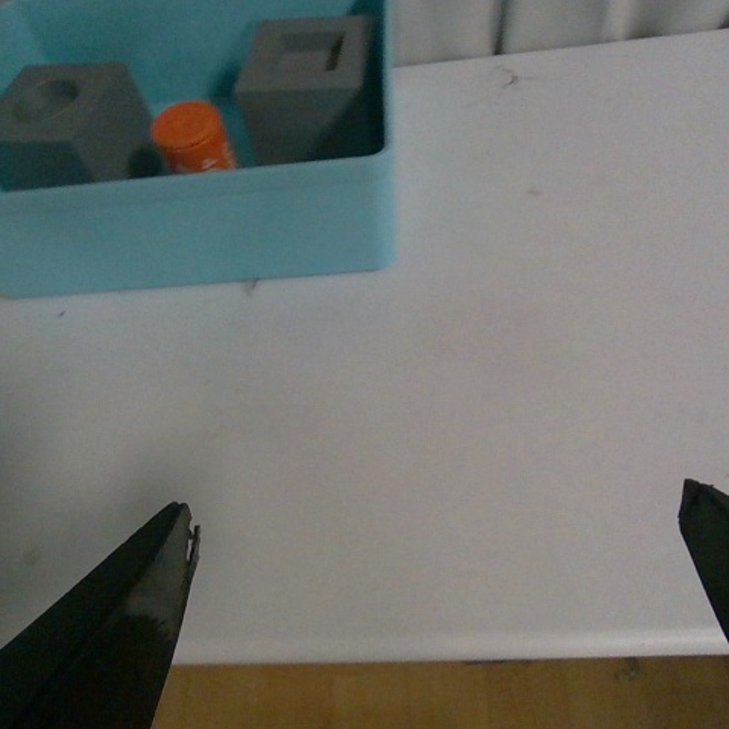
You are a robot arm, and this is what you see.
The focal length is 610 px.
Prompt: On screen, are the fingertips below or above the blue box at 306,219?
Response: below

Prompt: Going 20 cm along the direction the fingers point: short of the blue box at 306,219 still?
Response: yep

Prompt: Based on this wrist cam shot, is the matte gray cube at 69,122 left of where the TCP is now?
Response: yep

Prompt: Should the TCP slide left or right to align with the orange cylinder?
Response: left

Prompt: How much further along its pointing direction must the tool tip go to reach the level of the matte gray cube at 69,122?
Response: ~35.8 cm

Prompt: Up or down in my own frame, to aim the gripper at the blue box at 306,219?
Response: down

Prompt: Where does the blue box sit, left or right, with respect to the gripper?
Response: left

